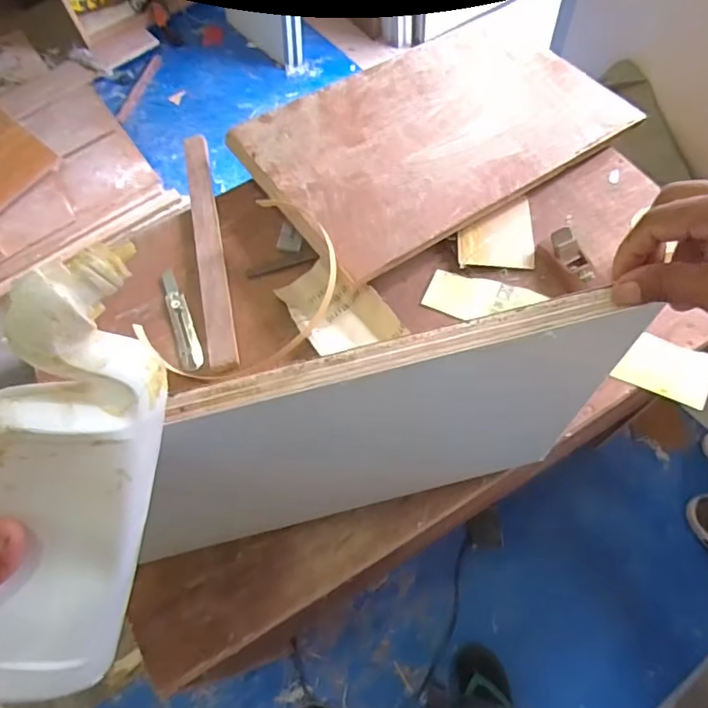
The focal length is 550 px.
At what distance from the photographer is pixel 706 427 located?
4.644 ft

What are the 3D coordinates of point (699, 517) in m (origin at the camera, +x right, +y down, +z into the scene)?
(0.833, 0.395, 1.321)

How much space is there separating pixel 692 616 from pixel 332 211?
4.023ft

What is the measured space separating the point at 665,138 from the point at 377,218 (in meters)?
0.96

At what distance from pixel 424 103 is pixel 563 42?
0.79m

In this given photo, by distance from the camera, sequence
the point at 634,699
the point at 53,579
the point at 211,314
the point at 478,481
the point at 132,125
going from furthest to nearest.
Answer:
1. the point at 132,125
2. the point at 634,699
3. the point at 211,314
4. the point at 478,481
5. the point at 53,579

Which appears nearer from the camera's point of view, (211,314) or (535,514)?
(211,314)

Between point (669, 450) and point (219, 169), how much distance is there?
167.8cm

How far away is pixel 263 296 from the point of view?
0.81 meters

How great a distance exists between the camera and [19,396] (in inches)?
10.31

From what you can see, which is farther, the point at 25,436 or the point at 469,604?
the point at 469,604

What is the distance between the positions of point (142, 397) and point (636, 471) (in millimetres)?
1405

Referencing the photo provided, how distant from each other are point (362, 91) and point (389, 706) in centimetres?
127.3

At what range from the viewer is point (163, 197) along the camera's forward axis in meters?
1.86

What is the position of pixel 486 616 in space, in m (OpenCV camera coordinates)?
(0.315, 0.625, 1.306)

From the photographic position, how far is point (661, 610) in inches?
49.46

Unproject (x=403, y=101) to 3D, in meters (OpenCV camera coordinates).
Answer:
(0.083, -0.418, 0.906)

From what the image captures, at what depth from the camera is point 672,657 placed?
4.015 ft

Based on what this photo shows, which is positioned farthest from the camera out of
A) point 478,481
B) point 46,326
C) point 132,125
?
point 132,125

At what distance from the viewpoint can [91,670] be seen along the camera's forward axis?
0.32 meters

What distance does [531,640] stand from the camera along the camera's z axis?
4.147 ft

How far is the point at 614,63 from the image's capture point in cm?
134.6

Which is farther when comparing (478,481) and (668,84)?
(668,84)
